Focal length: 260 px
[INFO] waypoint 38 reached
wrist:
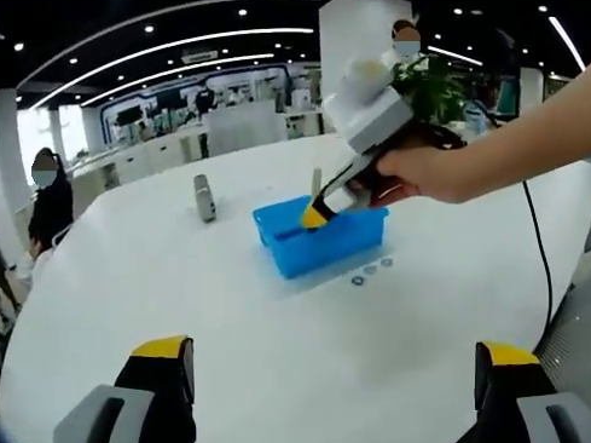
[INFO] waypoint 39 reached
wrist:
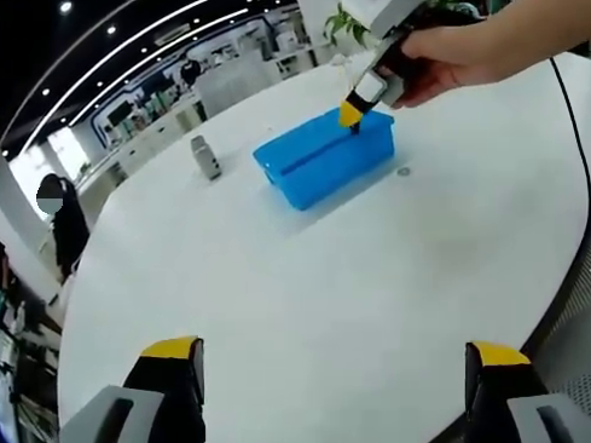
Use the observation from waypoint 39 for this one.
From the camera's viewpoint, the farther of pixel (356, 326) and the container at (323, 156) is the container at (323, 156).
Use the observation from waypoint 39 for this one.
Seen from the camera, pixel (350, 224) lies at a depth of 0.9 ft.
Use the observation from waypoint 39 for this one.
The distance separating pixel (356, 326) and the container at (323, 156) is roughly 0.6 ft.
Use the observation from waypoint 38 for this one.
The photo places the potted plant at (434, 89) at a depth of 1.8 ft.
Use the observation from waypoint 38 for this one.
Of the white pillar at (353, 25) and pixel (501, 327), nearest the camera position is pixel (501, 327).
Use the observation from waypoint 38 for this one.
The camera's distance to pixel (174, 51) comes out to 12.9 ft.
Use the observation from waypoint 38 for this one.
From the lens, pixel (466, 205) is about 1.4 ft away.
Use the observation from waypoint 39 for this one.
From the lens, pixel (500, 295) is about 0.5 ft away.
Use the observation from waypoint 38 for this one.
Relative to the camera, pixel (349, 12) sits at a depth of 7.9 ft.
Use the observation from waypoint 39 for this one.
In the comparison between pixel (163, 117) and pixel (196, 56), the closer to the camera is pixel (163, 117).
